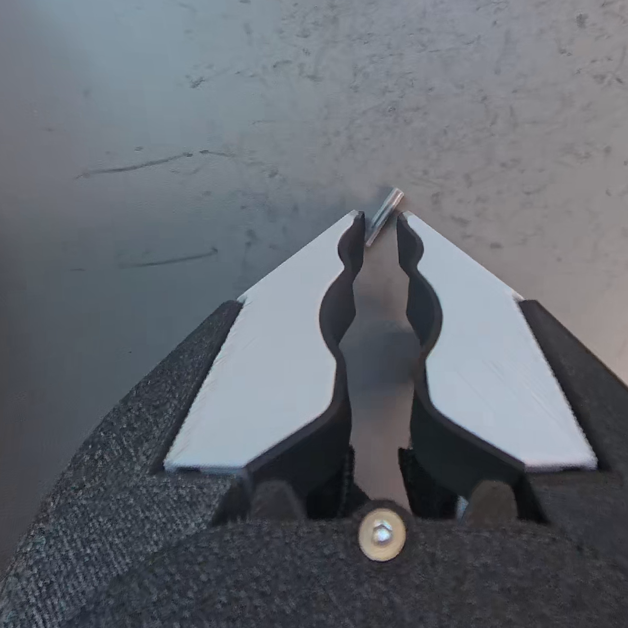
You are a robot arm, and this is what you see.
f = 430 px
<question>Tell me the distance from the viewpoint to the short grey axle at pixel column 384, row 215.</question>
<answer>14.8 cm</answer>
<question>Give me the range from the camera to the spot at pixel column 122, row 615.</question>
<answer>5.4 cm</answer>
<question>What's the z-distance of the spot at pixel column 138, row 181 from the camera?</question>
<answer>16.7 cm</answer>
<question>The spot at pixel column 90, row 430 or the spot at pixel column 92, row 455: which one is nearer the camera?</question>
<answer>the spot at pixel column 92, row 455</answer>
